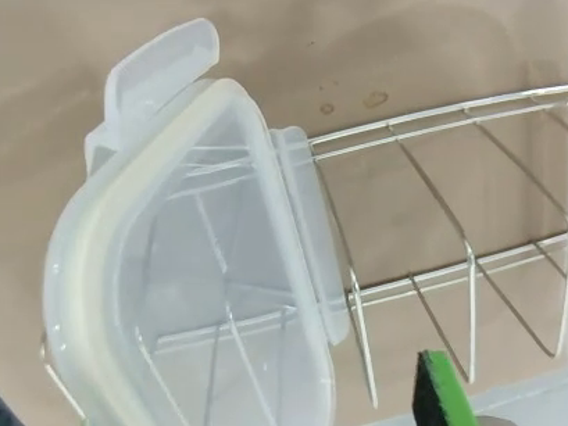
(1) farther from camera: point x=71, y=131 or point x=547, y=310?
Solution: point x=547, y=310
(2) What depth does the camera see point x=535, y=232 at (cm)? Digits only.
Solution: 25.8
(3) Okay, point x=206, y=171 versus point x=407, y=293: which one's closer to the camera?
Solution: point x=206, y=171
